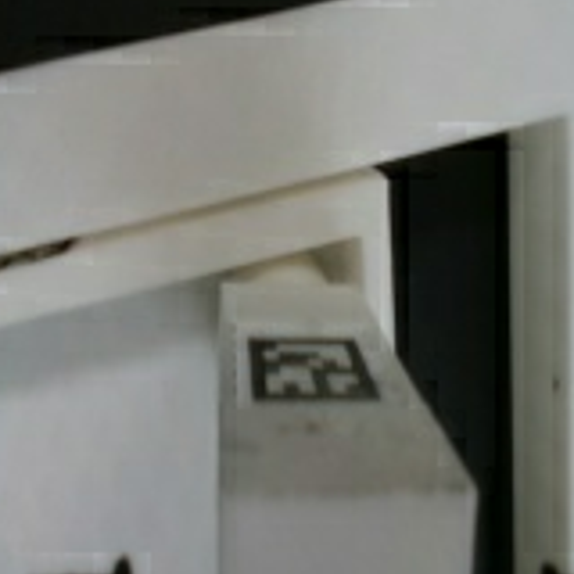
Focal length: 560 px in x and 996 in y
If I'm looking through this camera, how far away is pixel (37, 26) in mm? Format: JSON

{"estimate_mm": 139}

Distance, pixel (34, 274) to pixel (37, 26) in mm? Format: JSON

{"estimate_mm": 39}

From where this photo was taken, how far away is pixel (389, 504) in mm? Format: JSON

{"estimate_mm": 64}

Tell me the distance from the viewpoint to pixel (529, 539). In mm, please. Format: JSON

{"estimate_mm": 160}

